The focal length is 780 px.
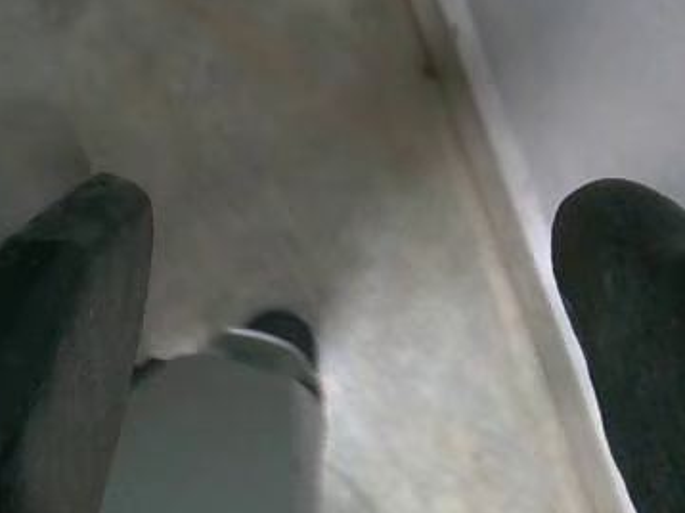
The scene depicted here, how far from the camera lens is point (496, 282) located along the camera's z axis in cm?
63.3

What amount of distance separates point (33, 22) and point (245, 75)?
0.174 m

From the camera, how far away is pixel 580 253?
96mm

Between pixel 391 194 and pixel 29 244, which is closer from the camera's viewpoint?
pixel 29 244

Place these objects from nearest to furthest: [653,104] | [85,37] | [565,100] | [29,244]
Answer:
[29,244]
[653,104]
[565,100]
[85,37]

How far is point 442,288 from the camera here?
63.1 cm

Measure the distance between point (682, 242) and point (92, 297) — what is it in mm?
58

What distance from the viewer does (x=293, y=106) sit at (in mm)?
609

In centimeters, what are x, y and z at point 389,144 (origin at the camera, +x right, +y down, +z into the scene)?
(3.7, -9.0, 61.6)

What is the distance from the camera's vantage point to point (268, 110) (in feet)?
1.995

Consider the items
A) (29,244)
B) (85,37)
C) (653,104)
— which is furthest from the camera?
(85,37)

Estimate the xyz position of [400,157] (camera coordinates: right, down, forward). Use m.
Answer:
(0.046, -0.079, 0.617)

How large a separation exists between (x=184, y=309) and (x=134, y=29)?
226 millimetres

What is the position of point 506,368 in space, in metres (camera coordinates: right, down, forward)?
(0.129, 0.087, 0.641)

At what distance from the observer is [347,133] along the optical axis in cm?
61.3

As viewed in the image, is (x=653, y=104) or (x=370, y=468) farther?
(x=370, y=468)

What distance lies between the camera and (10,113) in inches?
23.25

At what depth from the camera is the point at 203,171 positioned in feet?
2.000

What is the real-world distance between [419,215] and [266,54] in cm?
17.7

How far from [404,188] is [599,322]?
0.532m

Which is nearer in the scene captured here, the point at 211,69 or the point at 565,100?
the point at 565,100

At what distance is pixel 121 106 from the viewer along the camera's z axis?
599mm

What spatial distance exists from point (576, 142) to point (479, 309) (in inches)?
7.54
